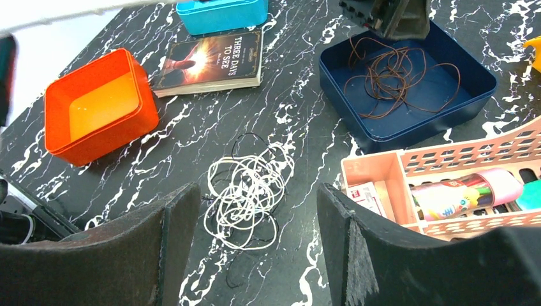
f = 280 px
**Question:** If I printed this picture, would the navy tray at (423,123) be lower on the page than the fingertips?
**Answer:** no

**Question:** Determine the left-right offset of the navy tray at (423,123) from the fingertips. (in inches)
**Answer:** 8.1 inches right

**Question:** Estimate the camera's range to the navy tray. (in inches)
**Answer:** 13.9 inches

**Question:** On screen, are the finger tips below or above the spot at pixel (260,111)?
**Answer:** below

